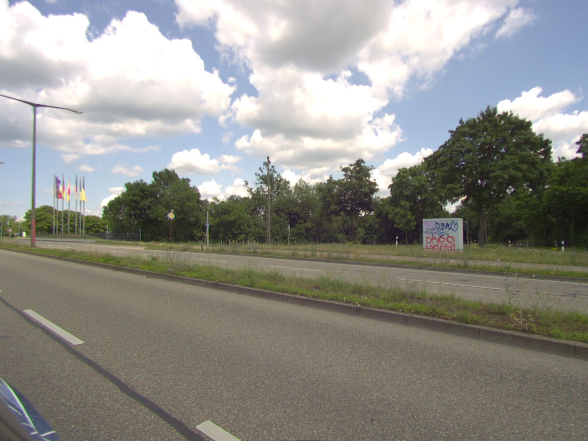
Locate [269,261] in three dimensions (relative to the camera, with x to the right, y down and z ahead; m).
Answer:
(-1.19, 2.00, 18.55)

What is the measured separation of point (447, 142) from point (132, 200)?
3954 cm

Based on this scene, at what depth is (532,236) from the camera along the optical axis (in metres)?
67.5

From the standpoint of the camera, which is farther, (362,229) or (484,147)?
(362,229)

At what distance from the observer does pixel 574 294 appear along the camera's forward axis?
7937 mm

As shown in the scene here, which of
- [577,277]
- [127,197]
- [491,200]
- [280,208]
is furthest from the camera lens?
[127,197]

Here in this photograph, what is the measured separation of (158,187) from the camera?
4918cm

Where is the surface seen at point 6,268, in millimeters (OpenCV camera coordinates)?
(-11274, 1819, 14879)

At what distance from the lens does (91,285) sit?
9835mm

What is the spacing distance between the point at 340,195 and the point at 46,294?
3439cm

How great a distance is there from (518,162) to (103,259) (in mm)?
32229

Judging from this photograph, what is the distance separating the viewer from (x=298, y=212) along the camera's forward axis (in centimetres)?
4688

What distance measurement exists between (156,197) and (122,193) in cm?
907

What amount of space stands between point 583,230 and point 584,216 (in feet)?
7.56

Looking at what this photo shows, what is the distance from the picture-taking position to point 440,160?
40.6 metres

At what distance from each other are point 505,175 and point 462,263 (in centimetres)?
1855

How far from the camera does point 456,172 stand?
3617 centimetres

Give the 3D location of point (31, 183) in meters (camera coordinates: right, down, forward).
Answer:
(-17.88, -2.48, 25.81)

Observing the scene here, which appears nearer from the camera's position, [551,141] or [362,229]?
[551,141]

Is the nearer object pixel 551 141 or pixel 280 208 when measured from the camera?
pixel 551 141

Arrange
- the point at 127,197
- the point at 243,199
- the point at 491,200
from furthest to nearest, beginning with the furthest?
the point at 243,199 → the point at 127,197 → the point at 491,200

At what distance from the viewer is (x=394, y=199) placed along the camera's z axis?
61887 millimetres

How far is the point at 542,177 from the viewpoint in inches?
1285
